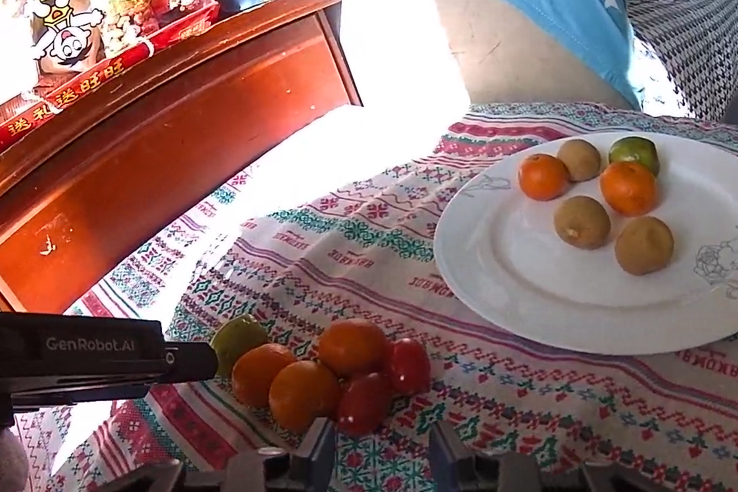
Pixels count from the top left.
- If you flipped this picture across its vertical axis, on which side of the red tomato at pixel (409,368) would the green lime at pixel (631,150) be: right or left?
- left
- Looking from the camera, on which side of the red tomato at pixel (409,368) would you fail to find the green lime, right or left?
- left
